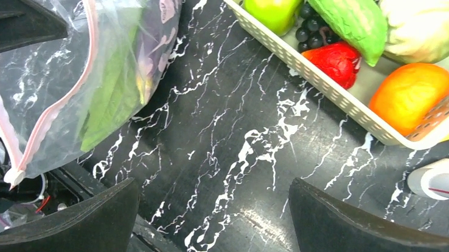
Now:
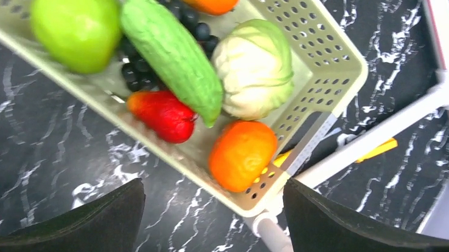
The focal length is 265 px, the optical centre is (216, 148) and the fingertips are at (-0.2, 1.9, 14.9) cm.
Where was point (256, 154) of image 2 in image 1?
[426, 84]
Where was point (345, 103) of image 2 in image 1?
out of view
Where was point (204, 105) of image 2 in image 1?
[367, 35]
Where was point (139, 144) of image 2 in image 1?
[302, 100]
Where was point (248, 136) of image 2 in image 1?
[415, 69]
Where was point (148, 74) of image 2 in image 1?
[316, 33]
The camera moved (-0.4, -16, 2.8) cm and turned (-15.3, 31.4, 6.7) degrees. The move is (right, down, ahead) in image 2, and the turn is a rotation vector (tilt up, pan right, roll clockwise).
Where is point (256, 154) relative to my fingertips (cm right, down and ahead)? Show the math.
Same point in image 1: (426, 84)
Lens distortion: small
Corrected for the turn = (426, 84) rotated by (15.3, -31.4, -6.7) degrees = (247, 11)
Parallax in y = 11 - 154 = -143 px
Pixels from centre = 11 - 148 = -137 px
Depth = (focal length * move down - pixels from centre * move ahead) / parallax = (265 * (-16) - (-137) * 2.8) / (-143) = (-4240 - (-383.6)) / (-143) = -3856.4 / (-143) = 27.0 cm
Right of the camera = (x - centre x) * depth / focal length = (256 - 216) * 27.0 / 265 = 4.1 cm
Down from the camera = (y - centre y) * depth / focal length = (154 - 148) * 27.0 / 265 = 0.6 cm
From the fingertips = (right, down, depth) - fingertips = (4.1, 0.6, 27.0) - (-0.2, 1.9, 14.9) = (4.3, -1.3, 12.1) cm
Would the fingertips close on that exact spot? no
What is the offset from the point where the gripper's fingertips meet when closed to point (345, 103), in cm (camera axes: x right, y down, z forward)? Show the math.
Same point in image 1: out of view, so can't triangulate
Depth ≈ 27.7 cm
Right of the camera ≈ 13.7 cm
Down from the camera ≈ -4.7 cm
From the fingertips = (right, down, depth) - fingertips = (13.7, -4.7, 27.7) - (-0.2, 1.9, 14.9) = (13.9, -6.6, 12.8) cm
Would the fingertips close on that exact spot? no
